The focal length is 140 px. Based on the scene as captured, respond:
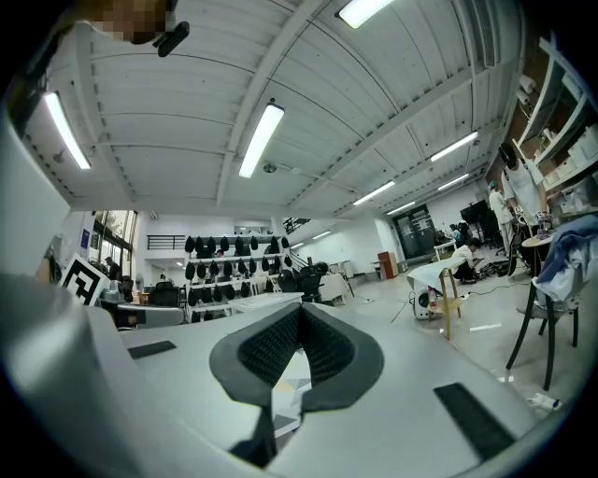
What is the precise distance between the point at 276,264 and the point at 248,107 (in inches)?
101.29

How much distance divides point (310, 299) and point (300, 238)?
462.0 cm

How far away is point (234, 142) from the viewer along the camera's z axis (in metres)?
1.570

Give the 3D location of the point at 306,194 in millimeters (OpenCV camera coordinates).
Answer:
(146, -1003, 3482)

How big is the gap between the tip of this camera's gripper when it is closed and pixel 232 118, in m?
2.181

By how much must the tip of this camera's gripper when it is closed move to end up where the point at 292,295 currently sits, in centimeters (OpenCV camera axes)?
(-6.8, 57.9, 128.7)

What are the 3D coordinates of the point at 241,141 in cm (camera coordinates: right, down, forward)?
(-86.9, -138.2, 179.3)

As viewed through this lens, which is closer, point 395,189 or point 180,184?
point 180,184

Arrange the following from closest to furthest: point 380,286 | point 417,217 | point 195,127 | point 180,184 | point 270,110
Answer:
point 270,110 → point 195,127 → point 180,184 → point 380,286 → point 417,217

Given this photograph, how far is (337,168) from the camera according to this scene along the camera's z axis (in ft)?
8.584

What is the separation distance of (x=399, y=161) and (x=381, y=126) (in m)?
1.382

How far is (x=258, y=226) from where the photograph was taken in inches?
292.88

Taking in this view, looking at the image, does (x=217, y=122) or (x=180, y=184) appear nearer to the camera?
(x=217, y=122)

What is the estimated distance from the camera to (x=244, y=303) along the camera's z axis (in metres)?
1.283

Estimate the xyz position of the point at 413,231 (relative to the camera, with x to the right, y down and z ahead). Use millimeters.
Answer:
(4390, -131, 4642)

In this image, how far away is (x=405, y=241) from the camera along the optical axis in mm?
4887

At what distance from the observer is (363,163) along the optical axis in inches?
108.91

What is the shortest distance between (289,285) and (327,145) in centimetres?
238.4

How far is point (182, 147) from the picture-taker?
1.548 meters

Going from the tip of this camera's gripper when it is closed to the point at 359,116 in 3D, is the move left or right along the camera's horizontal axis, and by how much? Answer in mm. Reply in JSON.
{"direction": "right", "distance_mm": 878}

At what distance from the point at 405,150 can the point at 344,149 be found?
4.812 feet

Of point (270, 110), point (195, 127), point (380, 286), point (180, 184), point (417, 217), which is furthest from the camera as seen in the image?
point (417, 217)

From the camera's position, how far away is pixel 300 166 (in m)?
2.626

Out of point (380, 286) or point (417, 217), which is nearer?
point (380, 286)

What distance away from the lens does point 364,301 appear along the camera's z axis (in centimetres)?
296.6

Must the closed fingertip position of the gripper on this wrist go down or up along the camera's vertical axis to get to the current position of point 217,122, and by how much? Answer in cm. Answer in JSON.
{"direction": "up", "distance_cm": 150.5}

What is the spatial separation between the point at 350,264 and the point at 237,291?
4345mm
